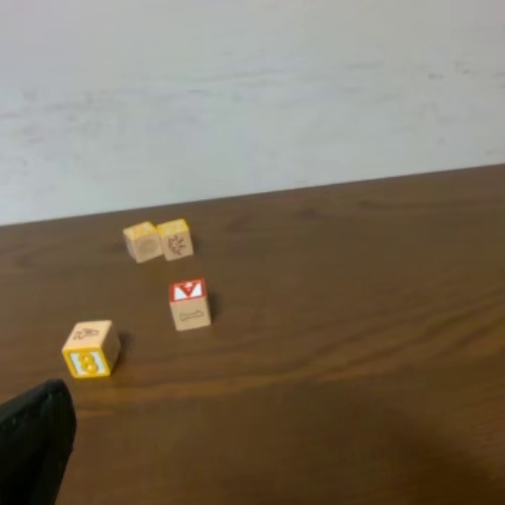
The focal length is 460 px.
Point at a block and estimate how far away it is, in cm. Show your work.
Position in the image: (91, 348)
Opposite edges: (62, 351), (119, 347)
Span in pixels = √((119 − 62)² + (351 − 347)²) = 57 px
Actual span ≈ 4.1 cm
Depth = focal length × actual span / span in pixels = 460 × 4.1 / 57 = 33.1 cm
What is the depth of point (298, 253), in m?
0.481
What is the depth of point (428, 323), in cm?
37.1
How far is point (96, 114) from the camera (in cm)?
54.1
